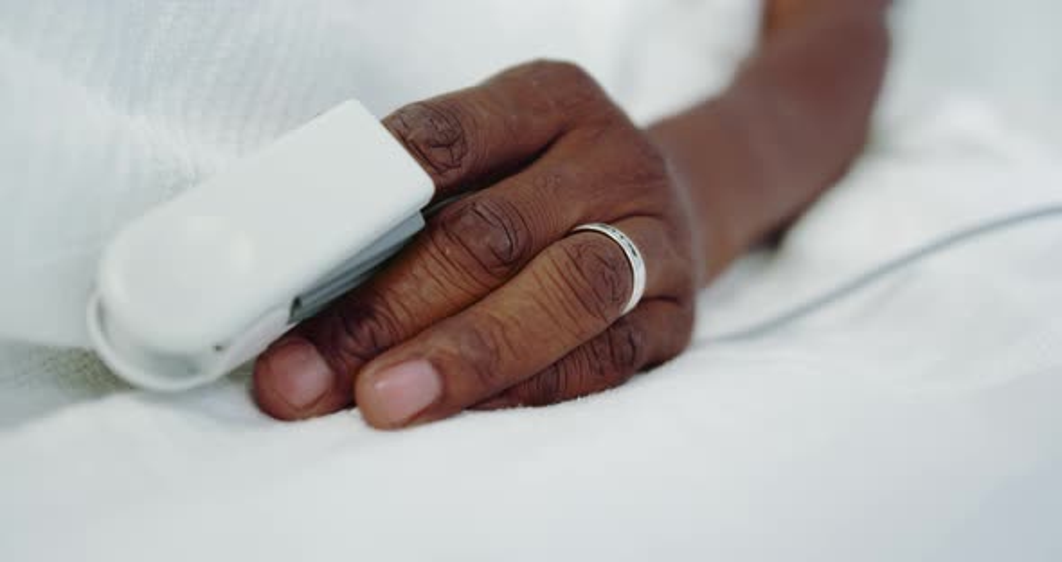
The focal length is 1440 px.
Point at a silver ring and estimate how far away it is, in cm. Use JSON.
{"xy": [630, 258], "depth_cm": 29.2}
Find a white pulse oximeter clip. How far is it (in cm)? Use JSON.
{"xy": [254, 253], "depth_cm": 23.8}
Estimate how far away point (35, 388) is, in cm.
25.8
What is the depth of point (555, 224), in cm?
29.5
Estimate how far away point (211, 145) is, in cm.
27.3
